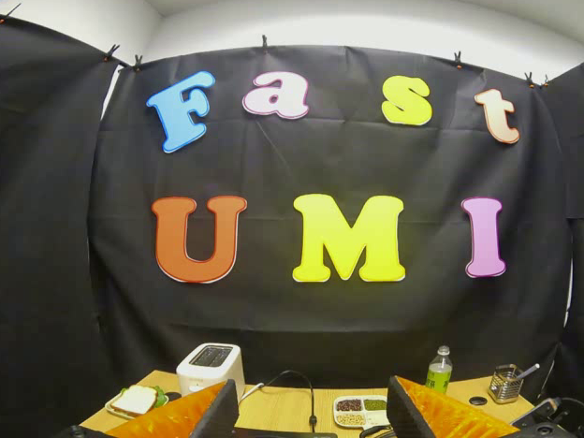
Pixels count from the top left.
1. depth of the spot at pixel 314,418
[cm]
Estimated at 54.7 cm.
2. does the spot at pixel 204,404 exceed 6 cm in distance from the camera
Yes.
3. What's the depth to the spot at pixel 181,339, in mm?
821 mm, roughly.
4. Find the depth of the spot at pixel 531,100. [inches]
It's about 33.0 in away.
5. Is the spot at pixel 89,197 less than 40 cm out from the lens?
No.
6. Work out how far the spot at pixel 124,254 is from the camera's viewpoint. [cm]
It's about 84.5 cm away.
